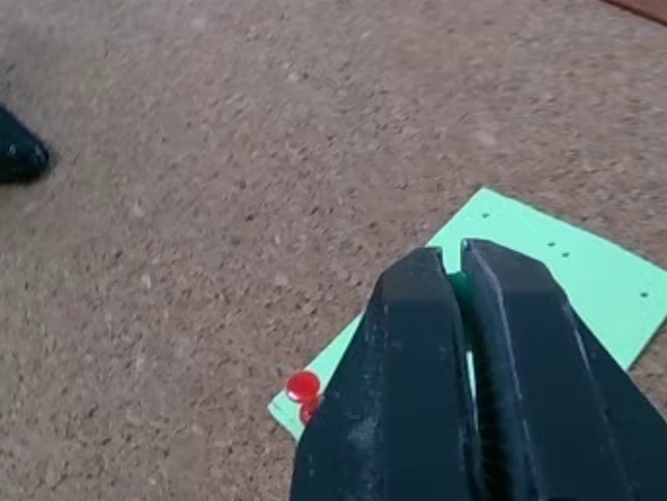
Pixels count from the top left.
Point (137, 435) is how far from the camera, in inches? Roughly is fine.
It's about 7 in away.
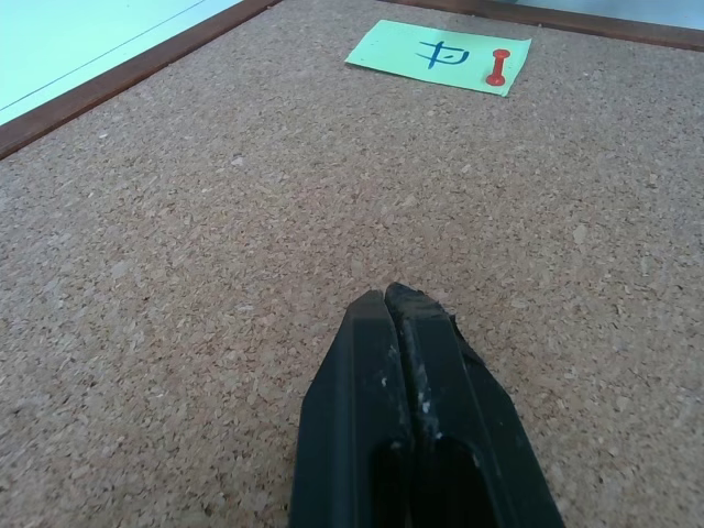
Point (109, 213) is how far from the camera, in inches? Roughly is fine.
It's about 5 in away.
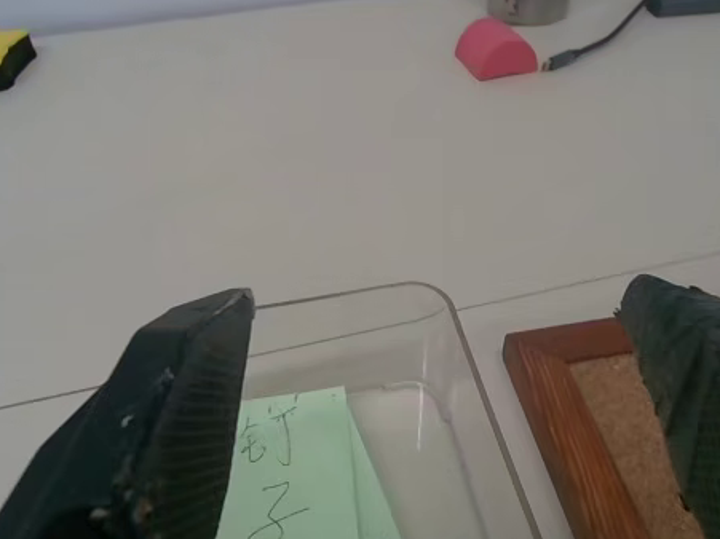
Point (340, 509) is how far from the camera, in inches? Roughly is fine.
It's about 8 in away.
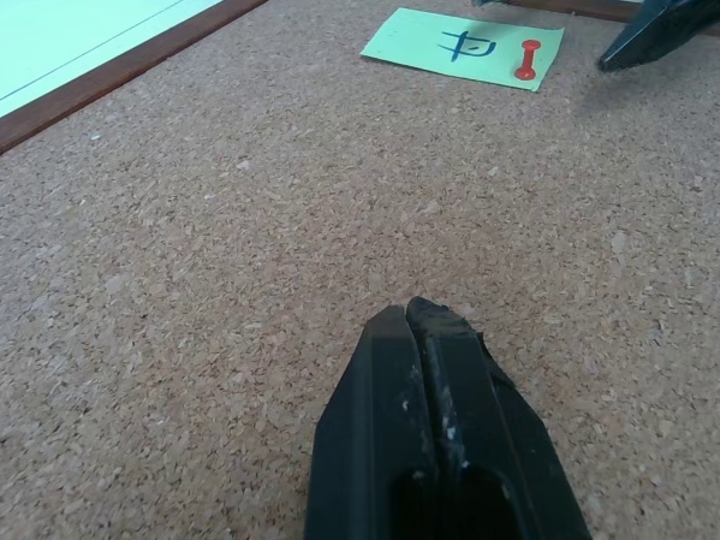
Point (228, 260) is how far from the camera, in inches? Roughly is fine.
It's about 5 in away.
